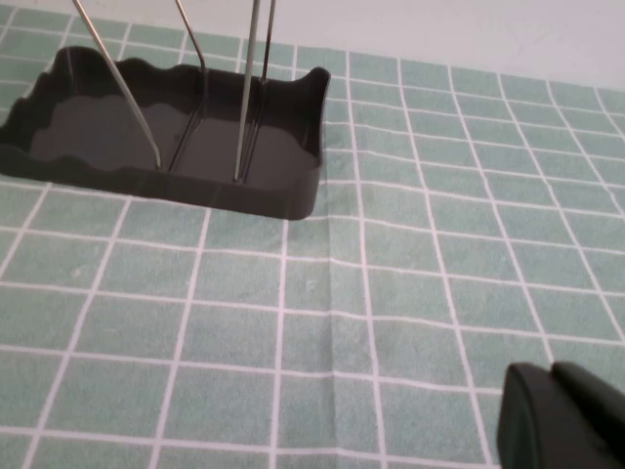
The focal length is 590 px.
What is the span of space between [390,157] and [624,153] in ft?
0.66

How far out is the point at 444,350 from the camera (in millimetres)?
298

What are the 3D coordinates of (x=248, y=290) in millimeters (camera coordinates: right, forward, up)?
(-32, 307, -23)

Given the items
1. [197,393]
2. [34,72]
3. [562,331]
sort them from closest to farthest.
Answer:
[197,393] → [562,331] → [34,72]

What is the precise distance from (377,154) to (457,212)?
0.241 feet

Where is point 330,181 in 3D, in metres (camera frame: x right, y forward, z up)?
(0.013, 0.388, 0.043)

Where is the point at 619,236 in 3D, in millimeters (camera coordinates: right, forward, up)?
(202, 392, 7)

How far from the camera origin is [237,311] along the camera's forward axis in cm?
29.6

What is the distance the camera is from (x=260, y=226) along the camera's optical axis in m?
0.35

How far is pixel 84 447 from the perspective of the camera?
0.23 meters

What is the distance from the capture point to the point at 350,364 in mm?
282

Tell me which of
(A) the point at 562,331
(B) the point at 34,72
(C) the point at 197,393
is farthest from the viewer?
(B) the point at 34,72

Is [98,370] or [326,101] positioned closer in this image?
[98,370]

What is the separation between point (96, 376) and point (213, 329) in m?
0.06

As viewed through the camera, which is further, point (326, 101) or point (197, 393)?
point (326, 101)

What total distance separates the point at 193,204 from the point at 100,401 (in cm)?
13.6

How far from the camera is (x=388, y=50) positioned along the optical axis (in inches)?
21.19

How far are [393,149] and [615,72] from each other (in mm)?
270

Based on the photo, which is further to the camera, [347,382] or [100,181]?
[100,181]

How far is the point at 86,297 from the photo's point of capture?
28.8 centimetres

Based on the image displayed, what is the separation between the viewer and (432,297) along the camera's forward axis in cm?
32.4

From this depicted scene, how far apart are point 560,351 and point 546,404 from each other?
0.766ft

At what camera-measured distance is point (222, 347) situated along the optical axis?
0.28 metres
